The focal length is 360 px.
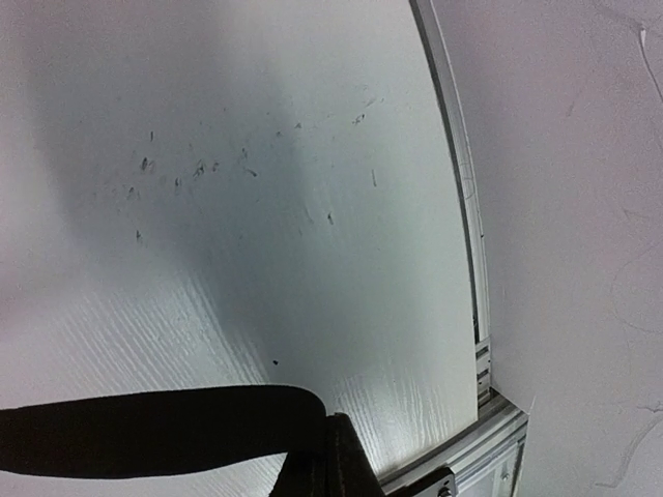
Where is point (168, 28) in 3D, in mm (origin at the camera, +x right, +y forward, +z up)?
(-70, 129, 99)

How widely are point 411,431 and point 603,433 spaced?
0.155 meters

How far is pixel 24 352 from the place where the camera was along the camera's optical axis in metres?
0.142

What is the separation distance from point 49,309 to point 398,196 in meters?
0.196

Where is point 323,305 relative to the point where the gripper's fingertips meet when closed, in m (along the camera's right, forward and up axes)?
(-0.002, 0.101, 0.020)

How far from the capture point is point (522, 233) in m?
0.204

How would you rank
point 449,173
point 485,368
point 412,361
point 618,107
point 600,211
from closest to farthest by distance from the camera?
point 618,107
point 600,211
point 449,173
point 412,361
point 485,368

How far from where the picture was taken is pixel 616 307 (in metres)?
0.150

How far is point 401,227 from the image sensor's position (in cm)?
19.8

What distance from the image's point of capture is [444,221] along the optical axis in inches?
8.15

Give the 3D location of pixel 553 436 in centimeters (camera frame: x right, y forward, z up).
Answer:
(20.2, 24.0, -16.5)

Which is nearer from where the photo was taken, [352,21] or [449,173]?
[352,21]

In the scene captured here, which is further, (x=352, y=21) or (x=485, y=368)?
(x=485, y=368)

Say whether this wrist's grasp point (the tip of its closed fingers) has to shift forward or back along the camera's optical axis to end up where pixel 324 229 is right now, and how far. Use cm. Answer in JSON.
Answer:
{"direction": "forward", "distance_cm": 8.8}

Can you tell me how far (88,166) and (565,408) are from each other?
13.69 inches

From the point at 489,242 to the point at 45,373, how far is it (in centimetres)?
29.5

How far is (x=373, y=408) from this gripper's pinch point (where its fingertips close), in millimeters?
156

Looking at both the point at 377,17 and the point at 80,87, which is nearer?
the point at 80,87

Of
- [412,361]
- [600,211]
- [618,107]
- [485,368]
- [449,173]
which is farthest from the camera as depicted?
[485,368]

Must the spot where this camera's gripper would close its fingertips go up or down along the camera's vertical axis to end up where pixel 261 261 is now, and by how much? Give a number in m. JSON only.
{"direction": "up", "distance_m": 0.045}

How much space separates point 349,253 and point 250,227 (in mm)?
55

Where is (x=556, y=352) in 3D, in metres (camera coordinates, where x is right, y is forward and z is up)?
(0.166, 0.210, -0.074)

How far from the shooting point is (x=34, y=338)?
0.143m

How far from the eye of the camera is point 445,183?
0.656ft

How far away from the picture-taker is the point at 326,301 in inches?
7.67

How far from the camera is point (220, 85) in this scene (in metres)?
0.145

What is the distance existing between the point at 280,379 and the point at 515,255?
0.564ft
